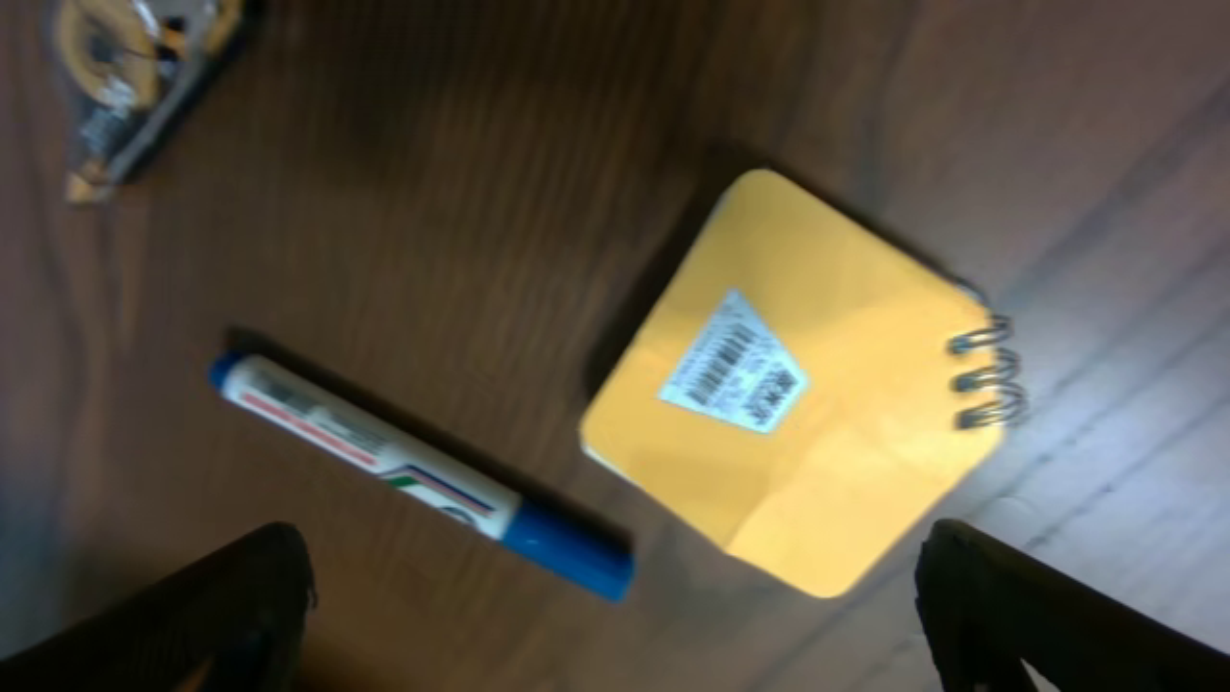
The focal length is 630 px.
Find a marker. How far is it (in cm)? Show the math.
Location: (258, 385)
Edges: (215, 361), (630, 580)
Apparent size = sqrt((630 - 215)**2 + (580 - 361)**2) = 469 px
Actual size ~ 13.8 cm
Distance from the camera = focal length * actual size / apparent size = 630 * 13.8 / 469 = 18.5 cm
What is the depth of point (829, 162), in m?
0.139
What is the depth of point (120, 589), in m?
0.254
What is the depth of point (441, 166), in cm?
16.0
